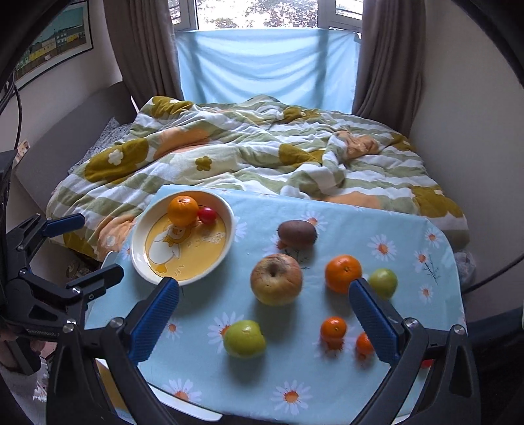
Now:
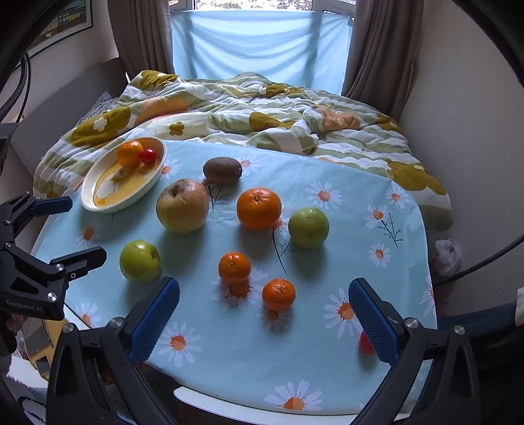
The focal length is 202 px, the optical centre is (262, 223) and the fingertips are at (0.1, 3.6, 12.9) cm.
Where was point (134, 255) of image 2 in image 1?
[248, 339]
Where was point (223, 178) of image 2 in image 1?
[303, 243]
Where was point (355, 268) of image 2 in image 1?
[410, 309]
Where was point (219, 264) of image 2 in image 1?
[320, 329]
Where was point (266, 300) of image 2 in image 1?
[360, 348]
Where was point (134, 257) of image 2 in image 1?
[248, 341]
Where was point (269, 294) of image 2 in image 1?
[363, 343]
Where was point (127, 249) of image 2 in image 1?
[234, 334]
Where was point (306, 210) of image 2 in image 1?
[381, 272]
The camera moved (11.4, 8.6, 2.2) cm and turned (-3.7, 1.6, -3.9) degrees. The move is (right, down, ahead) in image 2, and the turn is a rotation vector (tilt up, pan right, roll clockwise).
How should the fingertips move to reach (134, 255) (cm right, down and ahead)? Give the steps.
Same point in image 1: (248, 339)
Lens distortion: too large to triangulate
Estimated depth ≈ 19.2 cm
Right of the camera ≈ -14.5 cm
Down from the camera ≈ 3.6 cm
From the fingertips = (right, down, depth) - fingertips = (-14.5, 3.6, 19.2) - (0.1, 3.6, 12.9) = (-14.6, 0.0, 6.3) cm
If I closed now, would that point be between the fingertips? no
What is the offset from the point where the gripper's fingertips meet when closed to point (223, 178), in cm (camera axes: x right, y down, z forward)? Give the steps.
Same point in image 1: (303, 243)
Lens distortion: small
Corrected for the turn = (303, 243) rotated by (3.7, -1.6, 3.9) degrees = (296, 232)
Parallax in x = 296 - 223 = 73 px
Pixels from centre = 296 - 262 = 34 px
Depth = (focal length × move right - pixels from centre × move ahead) / parallax = (202 × 11.4 - 34 × 2.2) / 73 = (2302.8 - 74.8) / 73 = 2228 / 73 = 30.5 cm
Right of the camera ≈ -6.2 cm
Down from the camera ≈ -7.0 cm
From the fingertips = (right, down, depth) - fingertips = (-6.2, -7.0, 30.5) - (0.1, 3.6, 12.9) = (-6.3, -10.6, 17.6) cm
If I closed now, would that point be between the fingertips? no
